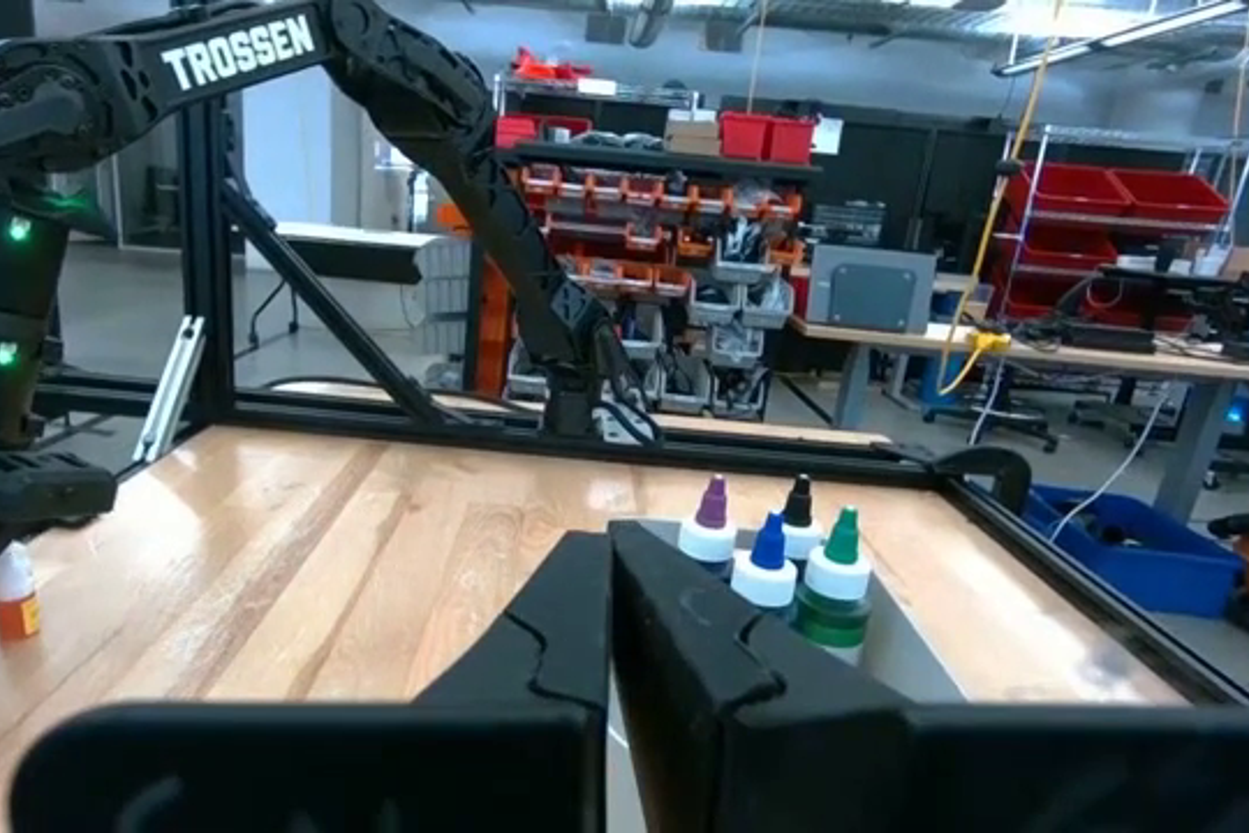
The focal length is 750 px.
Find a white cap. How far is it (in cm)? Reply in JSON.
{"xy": [836, 579], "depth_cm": 33.4}
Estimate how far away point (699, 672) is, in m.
0.064
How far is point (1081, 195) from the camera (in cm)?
348.7
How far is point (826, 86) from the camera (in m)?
4.338
